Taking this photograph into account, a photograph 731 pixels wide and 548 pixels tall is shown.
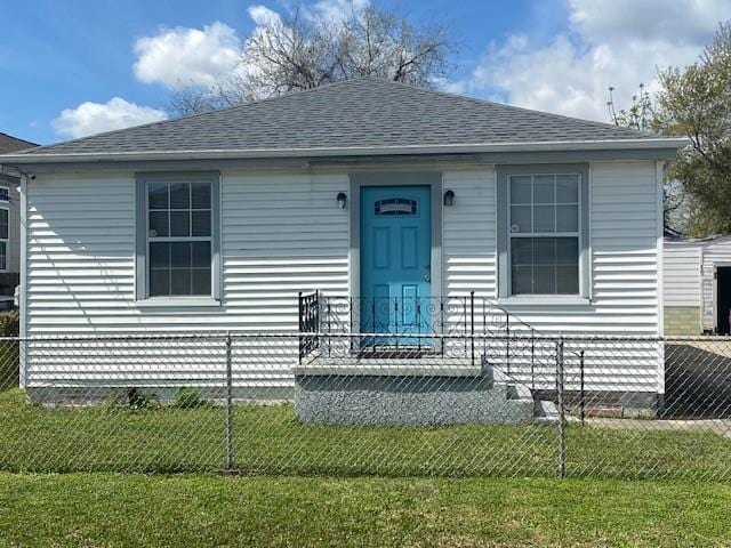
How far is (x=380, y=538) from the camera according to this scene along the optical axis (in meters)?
4.08

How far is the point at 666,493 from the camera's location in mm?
4840

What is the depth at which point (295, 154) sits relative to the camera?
8398 millimetres

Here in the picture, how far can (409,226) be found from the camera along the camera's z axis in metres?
8.70

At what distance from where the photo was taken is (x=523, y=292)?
852cm

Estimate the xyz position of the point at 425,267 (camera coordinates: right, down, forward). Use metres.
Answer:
(0.78, -0.08, 8.64)

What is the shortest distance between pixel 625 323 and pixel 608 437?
2.10 m

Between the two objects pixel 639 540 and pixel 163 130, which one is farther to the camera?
pixel 163 130

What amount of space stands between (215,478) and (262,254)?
405 centimetres

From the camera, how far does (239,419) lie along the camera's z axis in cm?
752

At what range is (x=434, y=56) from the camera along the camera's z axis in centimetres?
2989

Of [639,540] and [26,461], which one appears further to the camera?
[26,461]

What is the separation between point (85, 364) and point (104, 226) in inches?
73.5

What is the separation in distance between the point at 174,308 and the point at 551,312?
491 cm

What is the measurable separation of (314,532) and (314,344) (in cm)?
420

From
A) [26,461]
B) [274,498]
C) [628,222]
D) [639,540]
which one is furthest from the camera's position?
[628,222]

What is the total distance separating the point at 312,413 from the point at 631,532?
372 centimetres

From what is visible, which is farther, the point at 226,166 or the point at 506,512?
the point at 226,166

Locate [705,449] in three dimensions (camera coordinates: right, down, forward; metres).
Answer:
(3.22, 1.66, 6.30)

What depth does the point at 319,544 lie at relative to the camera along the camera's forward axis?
4.00 metres

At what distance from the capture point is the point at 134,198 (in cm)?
881

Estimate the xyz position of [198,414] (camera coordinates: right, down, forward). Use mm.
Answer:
(-1969, 1660, 7824)

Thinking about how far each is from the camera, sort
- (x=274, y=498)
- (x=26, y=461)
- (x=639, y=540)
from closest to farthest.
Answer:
(x=639, y=540), (x=274, y=498), (x=26, y=461)
